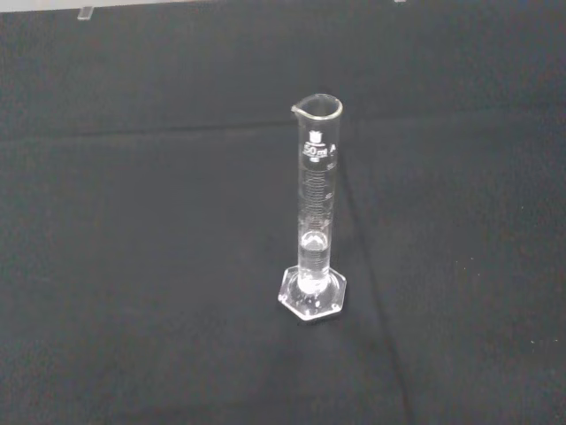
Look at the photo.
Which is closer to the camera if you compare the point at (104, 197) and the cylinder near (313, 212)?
The nearer one is the cylinder near (313, 212).
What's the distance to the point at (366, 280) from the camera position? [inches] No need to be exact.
19 in.
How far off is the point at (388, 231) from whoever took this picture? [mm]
It's roughly 534 mm from the lens.
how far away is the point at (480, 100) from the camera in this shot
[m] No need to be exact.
The point at (480, 100) sits about 0.69 m away.
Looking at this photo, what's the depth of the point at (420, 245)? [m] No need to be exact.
Estimated at 0.52 m.
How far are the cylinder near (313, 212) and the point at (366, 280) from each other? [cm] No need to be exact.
I'd say 13 cm.
